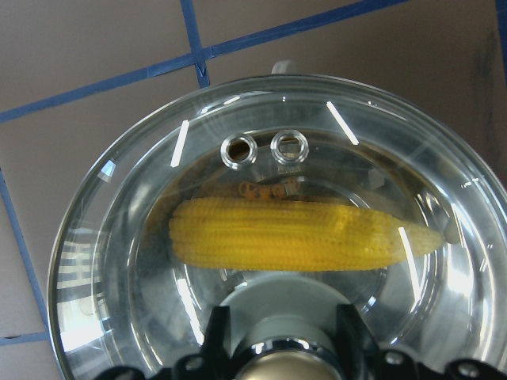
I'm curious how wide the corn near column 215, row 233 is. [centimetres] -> 4.6 centimetres
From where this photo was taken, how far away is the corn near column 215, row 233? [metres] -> 0.247 metres
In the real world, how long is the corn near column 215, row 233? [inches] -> 6.8 inches
